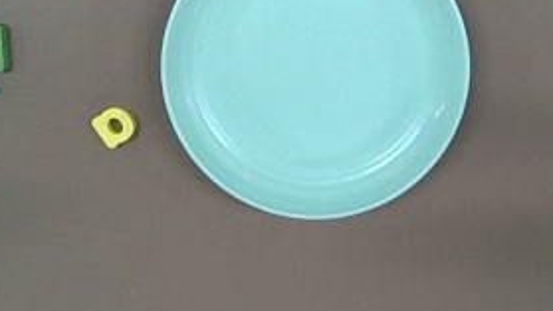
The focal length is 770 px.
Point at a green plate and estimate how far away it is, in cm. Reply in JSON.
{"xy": [318, 54], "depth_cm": 51.1}
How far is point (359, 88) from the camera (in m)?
0.52
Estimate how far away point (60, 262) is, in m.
0.55
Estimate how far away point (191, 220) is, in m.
0.54
